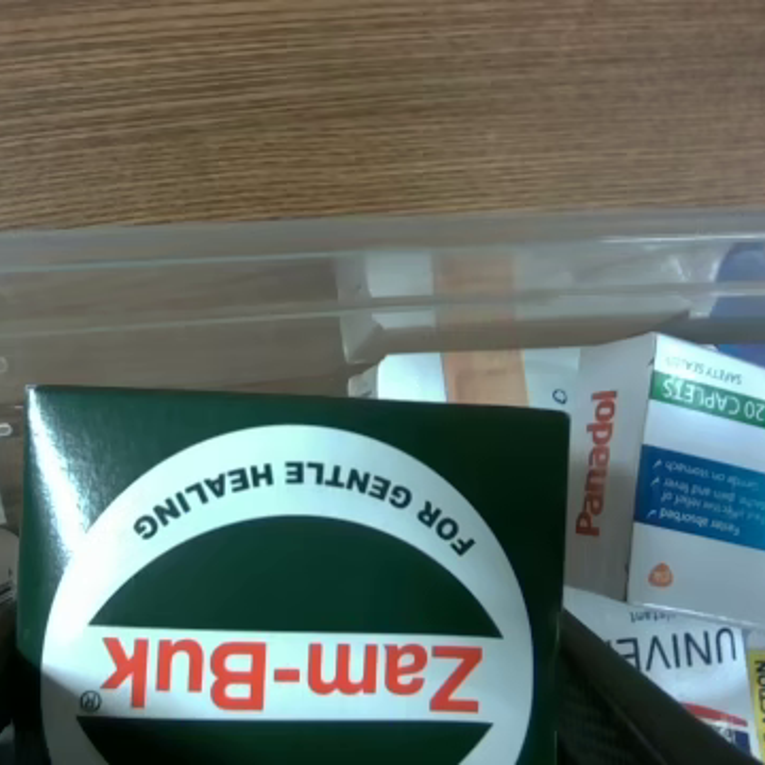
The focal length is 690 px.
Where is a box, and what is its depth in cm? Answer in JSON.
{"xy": [290, 570], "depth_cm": 7.6}
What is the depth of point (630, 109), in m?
0.21
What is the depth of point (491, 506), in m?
0.08
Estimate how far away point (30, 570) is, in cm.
7.5
